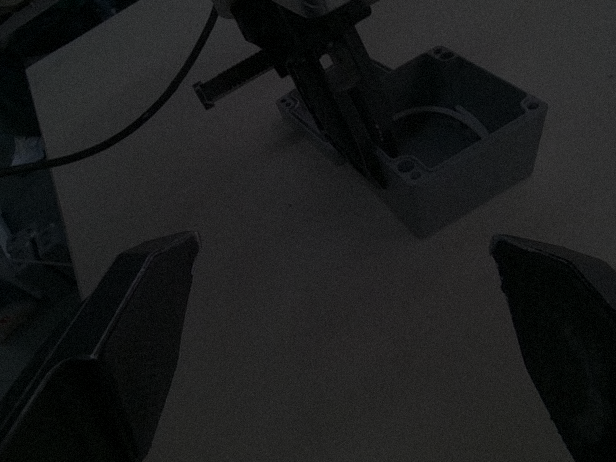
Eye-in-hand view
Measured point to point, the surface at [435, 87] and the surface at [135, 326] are 219 millimetres apart.
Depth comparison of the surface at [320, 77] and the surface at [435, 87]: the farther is the surface at [435, 87].
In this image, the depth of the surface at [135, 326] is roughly 67 millimetres.
